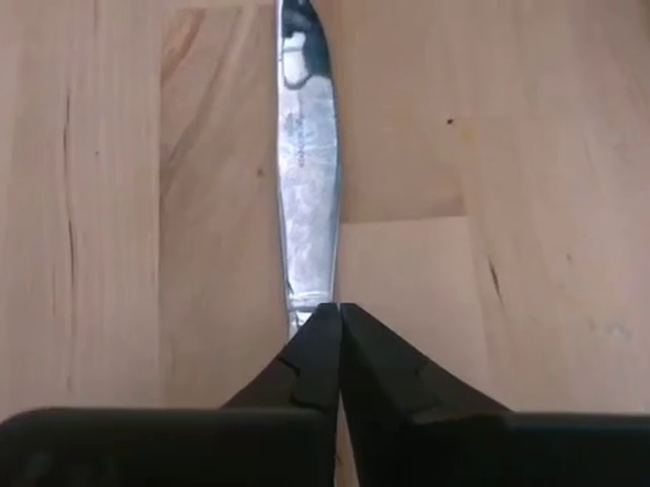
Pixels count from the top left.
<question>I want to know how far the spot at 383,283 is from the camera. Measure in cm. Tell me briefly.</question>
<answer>It's about 12.9 centimeters away.</answer>
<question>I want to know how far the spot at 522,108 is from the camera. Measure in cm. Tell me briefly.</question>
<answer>It's about 14.7 centimeters away.</answer>
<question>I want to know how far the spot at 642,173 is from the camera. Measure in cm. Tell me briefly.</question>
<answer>It's about 14.3 centimeters away.</answer>
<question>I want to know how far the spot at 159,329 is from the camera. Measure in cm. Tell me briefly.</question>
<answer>It's about 12.2 centimeters away.</answer>
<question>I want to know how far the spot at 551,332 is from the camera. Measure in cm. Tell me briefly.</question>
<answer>It's about 12.9 centimeters away.</answer>
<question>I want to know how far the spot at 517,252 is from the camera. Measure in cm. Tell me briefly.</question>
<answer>It's about 13.4 centimeters away.</answer>
